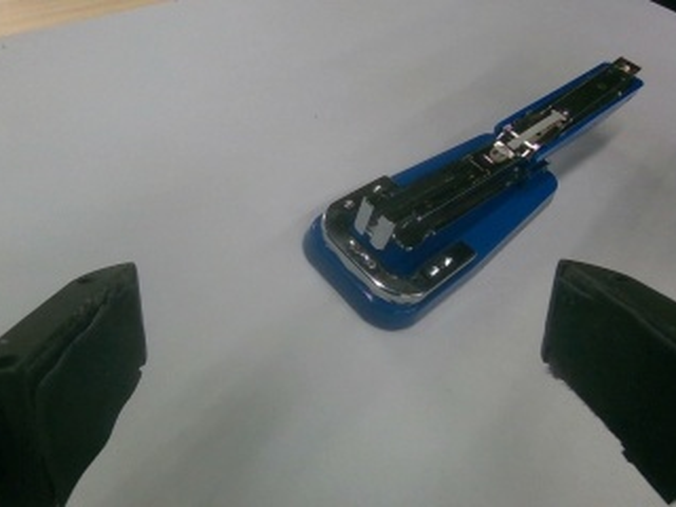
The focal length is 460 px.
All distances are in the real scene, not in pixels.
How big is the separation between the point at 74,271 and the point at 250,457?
95 millimetres

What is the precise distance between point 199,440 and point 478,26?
346mm

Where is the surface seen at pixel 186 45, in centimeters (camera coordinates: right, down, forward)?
(-9.0, -12.4, 26.6)

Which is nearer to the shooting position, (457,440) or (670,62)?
(457,440)

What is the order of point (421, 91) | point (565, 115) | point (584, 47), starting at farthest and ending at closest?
point (584, 47) → point (421, 91) → point (565, 115)

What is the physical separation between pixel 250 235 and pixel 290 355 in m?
0.056

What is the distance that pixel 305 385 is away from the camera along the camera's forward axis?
15.9cm

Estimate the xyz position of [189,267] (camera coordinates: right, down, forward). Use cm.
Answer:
(-5.9, 0.5, 17.7)

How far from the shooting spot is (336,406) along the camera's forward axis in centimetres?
15.7

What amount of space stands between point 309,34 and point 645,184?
0.720ft

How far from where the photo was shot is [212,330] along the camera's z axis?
16.3 centimetres

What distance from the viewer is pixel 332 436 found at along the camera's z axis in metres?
0.151

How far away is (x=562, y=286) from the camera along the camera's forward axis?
0.275 feet

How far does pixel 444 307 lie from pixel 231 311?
0.086m

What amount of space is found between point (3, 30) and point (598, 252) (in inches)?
14.57

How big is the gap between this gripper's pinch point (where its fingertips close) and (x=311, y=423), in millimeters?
62

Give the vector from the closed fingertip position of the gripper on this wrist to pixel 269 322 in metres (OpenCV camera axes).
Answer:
(-0.025, 0.018, 0.056)

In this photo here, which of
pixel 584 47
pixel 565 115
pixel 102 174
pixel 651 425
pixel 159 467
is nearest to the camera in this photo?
pixel 651 425

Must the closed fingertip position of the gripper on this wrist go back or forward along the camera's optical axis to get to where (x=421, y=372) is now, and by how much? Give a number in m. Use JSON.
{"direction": "forward", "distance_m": 0.058}

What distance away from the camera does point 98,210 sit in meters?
0.183

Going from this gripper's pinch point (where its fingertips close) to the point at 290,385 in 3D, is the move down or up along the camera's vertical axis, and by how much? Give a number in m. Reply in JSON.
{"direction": "down", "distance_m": 0.038}

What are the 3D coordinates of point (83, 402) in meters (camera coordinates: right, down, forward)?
(-0.041, 0.024, 0.070)

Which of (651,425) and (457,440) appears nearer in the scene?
(651,425)

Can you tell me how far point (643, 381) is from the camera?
2.72 inches

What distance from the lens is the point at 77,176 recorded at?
0.191 metres

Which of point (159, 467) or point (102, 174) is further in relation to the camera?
point (102, 174)

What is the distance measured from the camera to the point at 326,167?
22.7cm
